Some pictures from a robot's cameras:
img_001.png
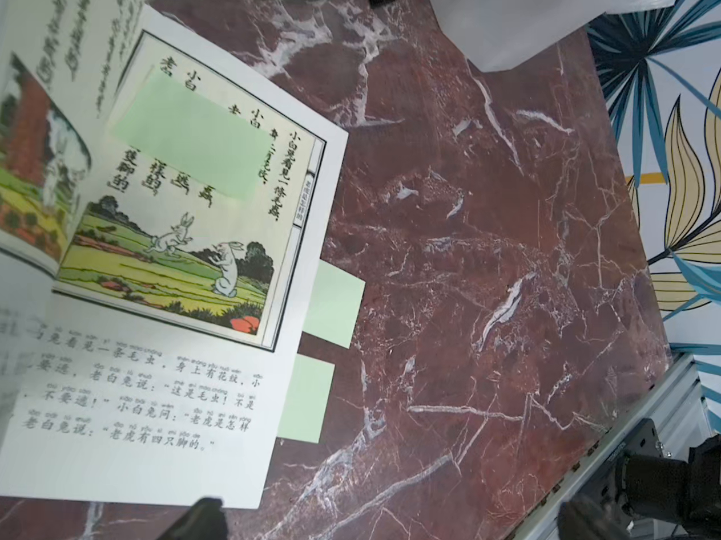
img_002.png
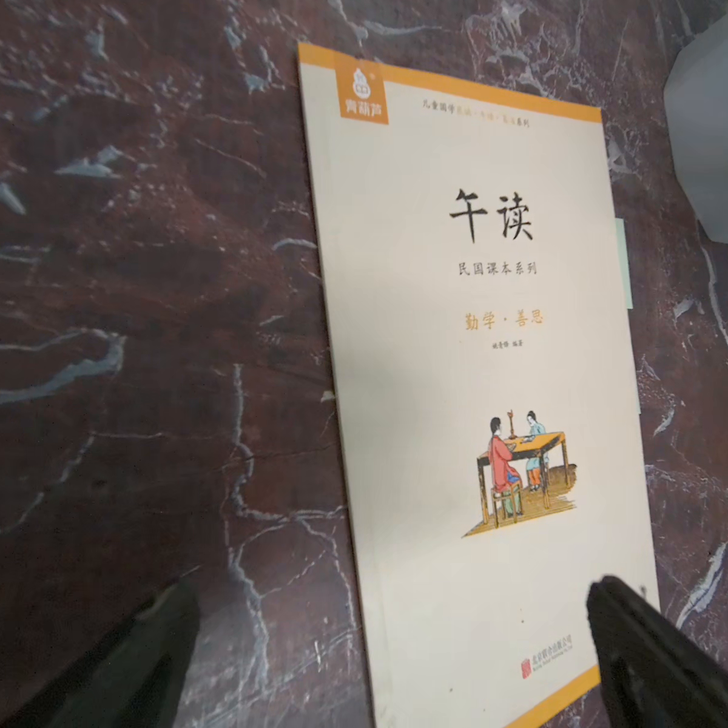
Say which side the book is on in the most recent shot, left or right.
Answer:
Right.
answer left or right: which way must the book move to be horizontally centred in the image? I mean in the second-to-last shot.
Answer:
Right.
